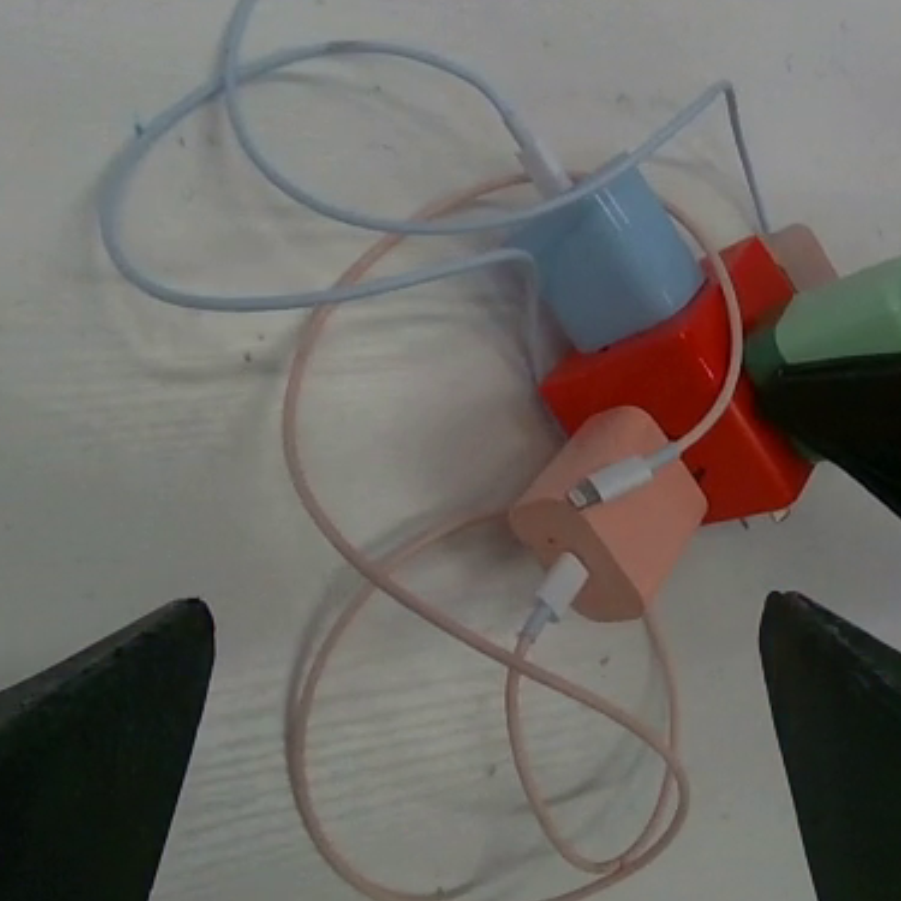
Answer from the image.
What direction should the gripper shift laterally to get farther from the red cube socket? left
For the blue charger to end up horizontally centred in the image, which way sideways does it need to move? left
If the gripper moves 6.5 cm forward, will its fingertips undershoot the blue charger? yes
